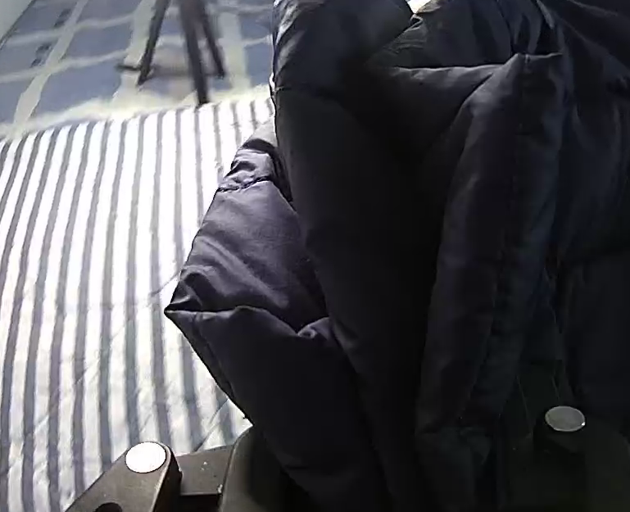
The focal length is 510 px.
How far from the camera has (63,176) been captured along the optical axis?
0.465 metres

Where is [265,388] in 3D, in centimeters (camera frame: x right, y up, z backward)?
(-0.9, -2.2, -8.2)

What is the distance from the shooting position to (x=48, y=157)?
0.486m

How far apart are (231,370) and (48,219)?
0.414 metres

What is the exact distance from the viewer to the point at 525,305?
8.1 centimetres

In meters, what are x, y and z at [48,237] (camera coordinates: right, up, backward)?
(-0.241, 0.009, -0.408)

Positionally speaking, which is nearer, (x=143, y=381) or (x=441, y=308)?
(x=441, y=308)

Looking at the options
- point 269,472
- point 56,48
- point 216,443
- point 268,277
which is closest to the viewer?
point 269,472

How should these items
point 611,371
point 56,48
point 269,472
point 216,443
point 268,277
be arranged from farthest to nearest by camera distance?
point 56,48 → point 216,443 → point 611,371 → point 268,277 → point 269,472

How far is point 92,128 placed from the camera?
52.5cm

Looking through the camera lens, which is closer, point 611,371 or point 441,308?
point 441,308

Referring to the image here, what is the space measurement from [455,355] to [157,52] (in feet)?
2.398

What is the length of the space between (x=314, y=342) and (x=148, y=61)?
64.3cm

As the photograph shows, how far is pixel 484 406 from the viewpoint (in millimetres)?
80

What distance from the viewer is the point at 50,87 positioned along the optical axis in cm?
63.5

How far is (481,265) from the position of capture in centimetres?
8.1

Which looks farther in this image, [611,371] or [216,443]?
[216,443]

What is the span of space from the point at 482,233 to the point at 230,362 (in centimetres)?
4.8

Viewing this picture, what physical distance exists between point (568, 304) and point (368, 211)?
0.317ft

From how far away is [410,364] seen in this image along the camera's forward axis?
8.8cm

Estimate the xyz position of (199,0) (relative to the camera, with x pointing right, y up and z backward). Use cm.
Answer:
(-15.1, 29.3, -53.6)

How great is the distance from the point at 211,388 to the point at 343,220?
0.270 m

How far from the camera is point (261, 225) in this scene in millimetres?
112
